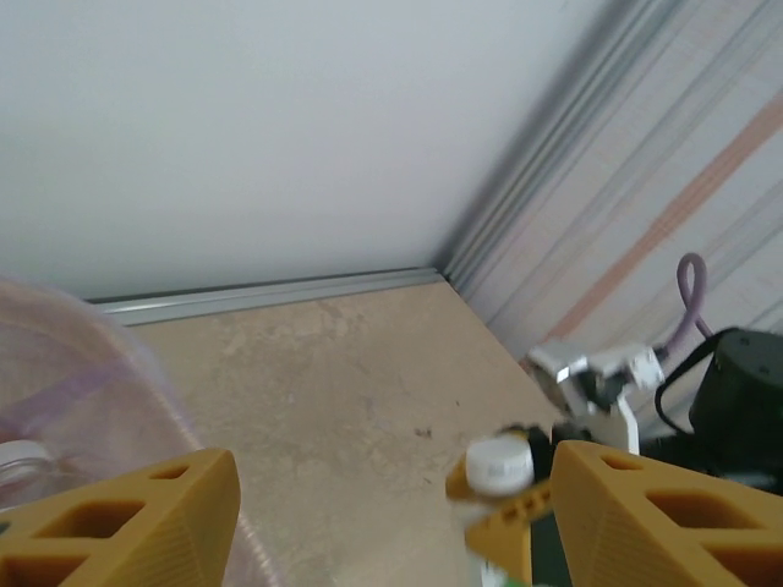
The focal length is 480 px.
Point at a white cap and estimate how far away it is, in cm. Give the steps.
Location: (498, 461)
Edge pixels: (466, 468), (532, 463)
Size in the image = √((532 − 466)² + (468 − 463)²) = 66 px
Actual size ≈ 4.0 cm
Depth = focal length × actual size / size in the image = 480 × 4.0 / 66 = 29.1 cm
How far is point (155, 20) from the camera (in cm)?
44.9
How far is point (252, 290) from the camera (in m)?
0.733
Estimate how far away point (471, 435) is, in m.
0.720
